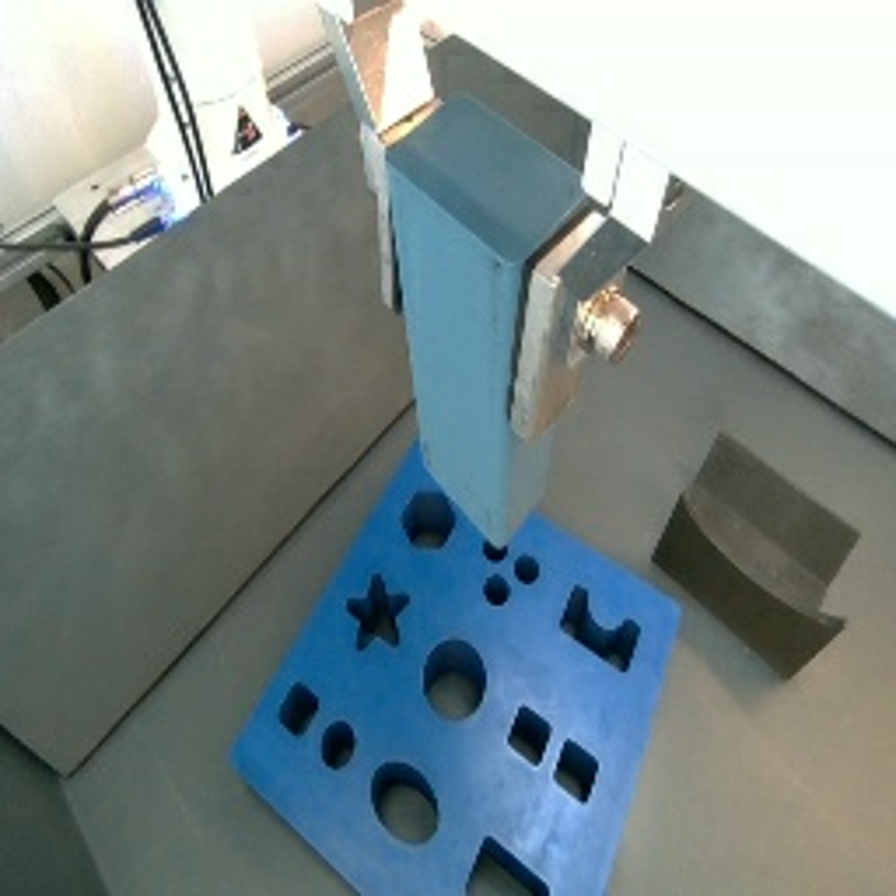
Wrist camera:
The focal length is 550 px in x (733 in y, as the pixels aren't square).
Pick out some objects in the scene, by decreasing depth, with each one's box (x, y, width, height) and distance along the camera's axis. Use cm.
1. dark gray curved block: [654, 434, 204, 242], 46.3 cm
2. blue board with holes: [234, 452, 445, 444], 40.3 cm

